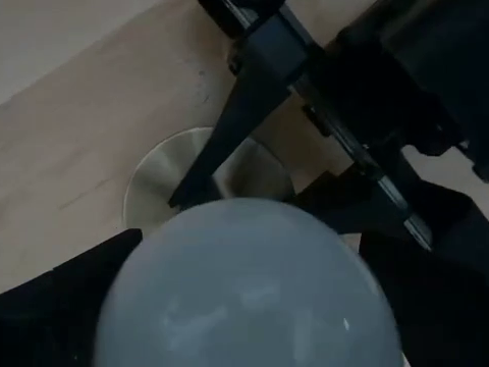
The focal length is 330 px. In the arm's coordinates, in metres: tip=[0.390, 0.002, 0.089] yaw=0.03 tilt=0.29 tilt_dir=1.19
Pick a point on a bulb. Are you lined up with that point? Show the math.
Bulb: at (247, 290)
Where the gripper would land: (248, 241)
Gap right in the image ≈ -0.010 m
Gap up in the image ≈ 0.001 m
Image right, in the arm's axes = (cos(yaw), sin(yaw)) = (cos(0.03), sin(0.03)) = (1.000, 0.030)
Image up, in the arm's axes = (-sin(yaw), cos(yaw)) = (-0.030, 1.000)
Move = gap right × image right + gap up × image up = -0.010 × (1.000, 0.030) + 0.001 × (-0.030, 1.000) = (-0.010, 0.001) m
New position = tip + move = (0.390, 0.002) + (-0.010, 0.001) = (0.380, 0.003) m
Length of the move = √((-0.010)² + 0.001²) = 0.010 m
Lined up (within 0.02 m)? 0.010 < 0.02, so yes
